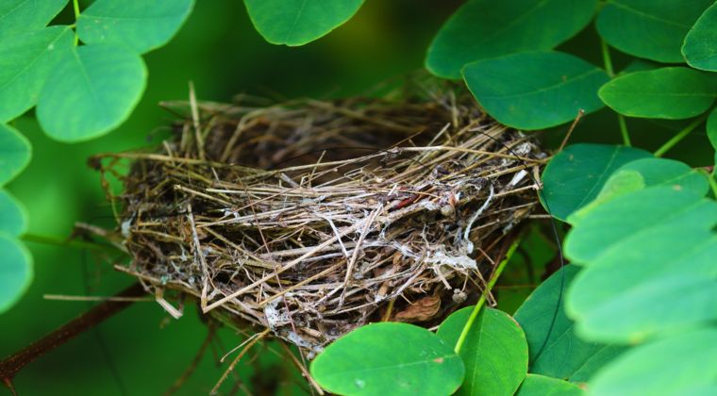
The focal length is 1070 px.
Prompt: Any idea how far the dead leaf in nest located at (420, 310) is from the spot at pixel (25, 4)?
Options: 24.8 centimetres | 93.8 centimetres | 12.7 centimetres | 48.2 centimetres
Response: 12.7 centimetres

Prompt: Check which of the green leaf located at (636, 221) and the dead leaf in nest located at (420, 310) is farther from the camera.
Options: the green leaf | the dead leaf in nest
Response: the dead leaf in nest

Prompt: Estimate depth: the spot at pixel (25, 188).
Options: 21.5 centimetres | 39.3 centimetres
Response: 39.3 centimetres

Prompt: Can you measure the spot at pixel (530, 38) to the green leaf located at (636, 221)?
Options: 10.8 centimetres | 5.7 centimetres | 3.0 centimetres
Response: 10.8 centimetres

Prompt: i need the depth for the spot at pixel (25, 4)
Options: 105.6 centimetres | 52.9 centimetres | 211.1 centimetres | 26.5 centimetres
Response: 26.5 centimetres

